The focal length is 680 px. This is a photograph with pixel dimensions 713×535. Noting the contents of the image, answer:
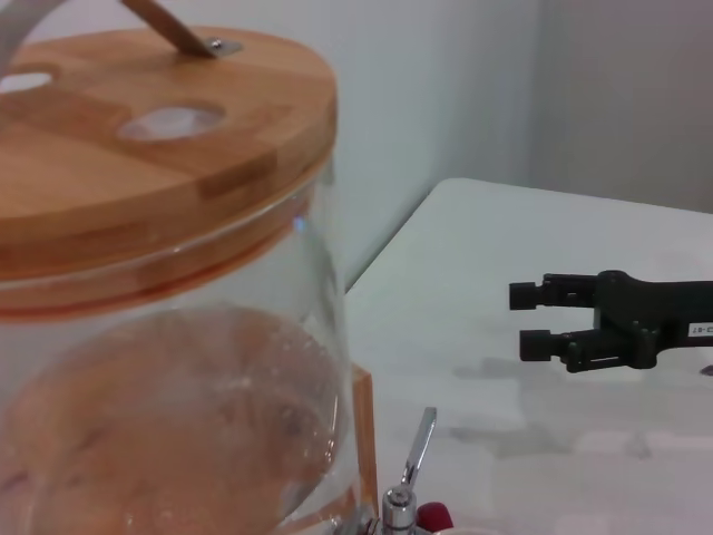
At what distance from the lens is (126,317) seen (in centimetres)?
18.0

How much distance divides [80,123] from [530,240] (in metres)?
0.521

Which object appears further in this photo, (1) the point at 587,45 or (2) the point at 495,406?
(1) the point at 587,45

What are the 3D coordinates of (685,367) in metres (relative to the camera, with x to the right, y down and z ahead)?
(0.236, 0.067, 0.481)

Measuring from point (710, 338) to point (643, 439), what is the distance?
0.096 m

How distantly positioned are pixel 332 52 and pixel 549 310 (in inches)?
10.37

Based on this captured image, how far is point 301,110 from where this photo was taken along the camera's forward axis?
17.5cm

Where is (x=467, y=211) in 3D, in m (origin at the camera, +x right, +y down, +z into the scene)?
(0.121, -0.061, 0.693)

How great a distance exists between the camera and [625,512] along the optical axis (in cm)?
38.9

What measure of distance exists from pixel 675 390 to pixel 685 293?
118 millimetres

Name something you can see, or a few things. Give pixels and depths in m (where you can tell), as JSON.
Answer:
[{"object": "red cup", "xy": [433, 515], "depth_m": 0.384}, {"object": "wooden lid", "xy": [145, 144], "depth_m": 0.161}, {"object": "faucet lever", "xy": [418, 449]}]

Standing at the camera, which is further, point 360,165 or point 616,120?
point 616,120

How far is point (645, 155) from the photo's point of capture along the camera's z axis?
1.075m

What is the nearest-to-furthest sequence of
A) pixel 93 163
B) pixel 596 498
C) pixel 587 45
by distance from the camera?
1. pixel 93 163
2. pixel 596 498
3. pixel 587 45

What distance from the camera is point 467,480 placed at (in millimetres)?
415

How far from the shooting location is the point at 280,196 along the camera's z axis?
0.166 m

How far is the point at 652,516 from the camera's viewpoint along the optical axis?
0.385m

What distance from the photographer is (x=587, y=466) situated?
418 mm
